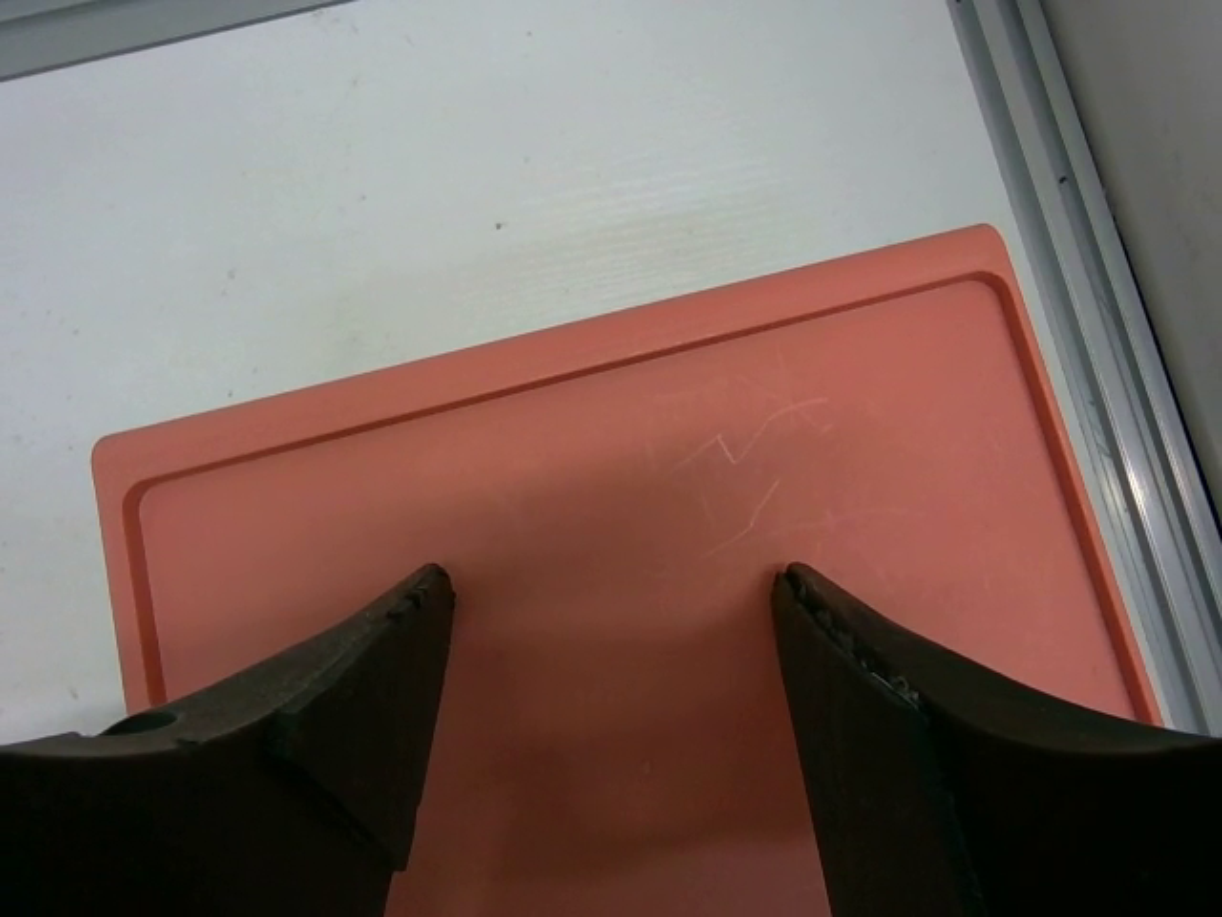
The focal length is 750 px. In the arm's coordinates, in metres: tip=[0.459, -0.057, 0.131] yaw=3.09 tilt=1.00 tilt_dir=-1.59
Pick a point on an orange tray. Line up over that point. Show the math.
Orange tray: at (613, 476)
Spot straight below the gripper: (610, 581)
Gap right in the image: about 0.001 m
Gap up in the image: about 0.021 m
Image right, in the arm's axes = (cos(yaw), sin(yaw)) = (cos(3.09), sin(3.09)) = (-0.999, 0.052)
Image up, in the arm's axes = (-sin(yaw), cos(yaw)) = (-0.052, -0.999)
Move = gap right * image right + gap up * image up = 0.001 * (-0.999, 0.052) + 0.021 * (-0.052, -0.999) = (-0.002, -0.021) m
New position = tip + move = (0.459, -0.057) + (-0.002, -0.021) = (0.457, -0.078) m
Distance to move = sqrt((-0.002)^2 + (-0.021)^2) = 0.021 m
Lined up to begin with (within 0.02 m)? 0.021 >= 0.02, so no
